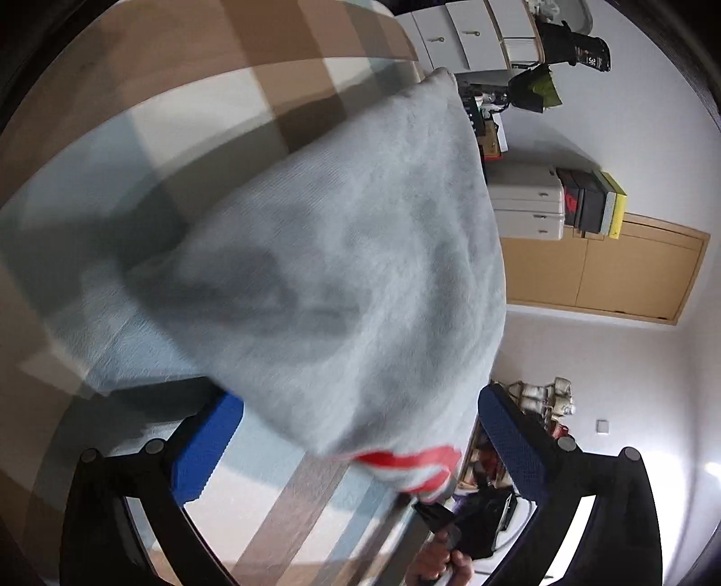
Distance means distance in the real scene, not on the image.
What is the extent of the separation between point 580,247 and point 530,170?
2.494ft

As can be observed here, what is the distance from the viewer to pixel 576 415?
4.125ft

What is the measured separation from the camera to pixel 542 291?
5.657 ft

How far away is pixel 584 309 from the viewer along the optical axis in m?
1.597

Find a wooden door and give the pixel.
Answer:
(604, 270)

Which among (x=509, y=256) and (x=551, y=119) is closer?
(x=551, y=119)

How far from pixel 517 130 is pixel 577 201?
50.3 cm

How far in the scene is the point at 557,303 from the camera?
1.714 m

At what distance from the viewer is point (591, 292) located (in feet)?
4.820

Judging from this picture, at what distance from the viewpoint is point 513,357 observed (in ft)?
5.566

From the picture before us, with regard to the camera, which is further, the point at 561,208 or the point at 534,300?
the point at 534,300

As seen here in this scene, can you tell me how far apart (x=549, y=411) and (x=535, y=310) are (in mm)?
969

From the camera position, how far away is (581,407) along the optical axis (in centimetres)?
127.1

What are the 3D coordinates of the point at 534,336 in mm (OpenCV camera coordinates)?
(1295, 192, 1728)

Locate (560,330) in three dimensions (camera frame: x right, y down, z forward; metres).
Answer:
(1.519, 0.156, 1.671)

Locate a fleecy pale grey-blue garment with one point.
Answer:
(342,270)

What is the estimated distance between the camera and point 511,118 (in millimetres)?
1027

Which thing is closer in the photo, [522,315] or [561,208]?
[561,208]

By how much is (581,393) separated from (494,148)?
159.3 centimetres

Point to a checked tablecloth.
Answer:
[134, 135]
